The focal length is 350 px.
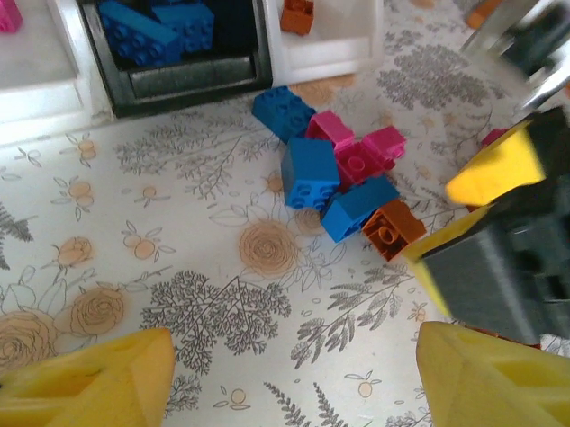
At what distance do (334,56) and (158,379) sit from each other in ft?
0.947

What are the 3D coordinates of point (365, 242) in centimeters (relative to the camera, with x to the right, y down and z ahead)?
(5.8, 2.1, 25.4)

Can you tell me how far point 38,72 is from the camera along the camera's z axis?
0.879 feet

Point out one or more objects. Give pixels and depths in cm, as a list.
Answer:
- white tray (330, 61): 30.1 cm

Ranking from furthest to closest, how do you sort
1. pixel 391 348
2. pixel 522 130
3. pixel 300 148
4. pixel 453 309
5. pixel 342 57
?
pixel 342 57 → pixel 300 148 → pixel 391 348 → pixel 522 130 → pixel 453 309

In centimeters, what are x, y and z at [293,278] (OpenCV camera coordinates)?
(0.5, 4.2, 22.8)

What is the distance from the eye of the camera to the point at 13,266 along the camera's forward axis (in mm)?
196

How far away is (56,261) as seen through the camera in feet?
0.663

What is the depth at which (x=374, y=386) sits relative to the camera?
8.03 inches

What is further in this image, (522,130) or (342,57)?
(342,57)

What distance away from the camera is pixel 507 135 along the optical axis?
21.1 cm

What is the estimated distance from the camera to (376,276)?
24.2cm

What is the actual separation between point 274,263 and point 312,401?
0.084 metres

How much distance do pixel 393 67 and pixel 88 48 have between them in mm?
298

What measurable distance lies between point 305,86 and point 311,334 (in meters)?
0.228

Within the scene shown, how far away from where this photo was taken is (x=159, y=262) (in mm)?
215

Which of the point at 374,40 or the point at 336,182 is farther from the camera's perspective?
the point at 374,40

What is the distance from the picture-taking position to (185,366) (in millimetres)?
188
